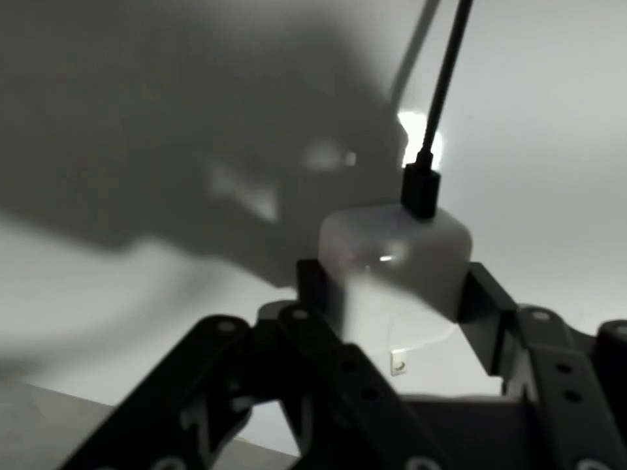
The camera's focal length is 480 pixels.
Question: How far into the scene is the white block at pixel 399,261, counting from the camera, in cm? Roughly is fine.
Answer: Looks like 14 centimetres.

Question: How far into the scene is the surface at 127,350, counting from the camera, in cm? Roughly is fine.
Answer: Looks like 18 centimetres.

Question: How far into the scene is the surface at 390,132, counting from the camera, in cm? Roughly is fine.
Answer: Looks like 16 centimetres.

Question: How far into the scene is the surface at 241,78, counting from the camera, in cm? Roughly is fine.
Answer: Looks like 14 centimetres.

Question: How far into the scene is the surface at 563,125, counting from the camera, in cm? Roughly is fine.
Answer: Looks like 17 centimetres.

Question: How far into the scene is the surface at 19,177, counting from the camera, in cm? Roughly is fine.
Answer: Looks like 14 centimetres.

